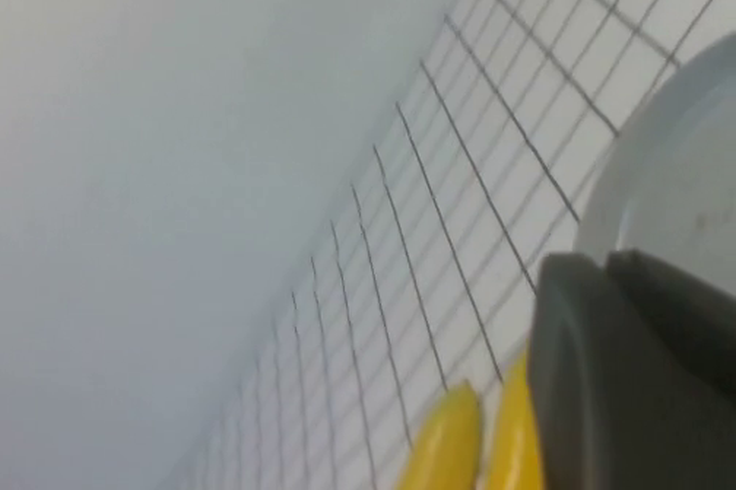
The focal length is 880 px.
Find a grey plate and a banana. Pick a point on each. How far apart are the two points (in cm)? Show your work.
Grey plate: pixel (663, 199), depth ~ 41.1 cm
Banana: pixel (446, 452), depth ~ 47.8 cm
Gap across the image ~ 16.4 cm
Depth gap = 47.8 - 41.1 = 6.7 cm
Total distance = sqrt(gap across the image**2 + depth gap**2) = sqrt(16.4**2 + 6.7**2) = 17.7 cm
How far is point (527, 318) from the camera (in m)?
0.490
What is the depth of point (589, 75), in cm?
51.4
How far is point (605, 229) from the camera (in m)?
0.434
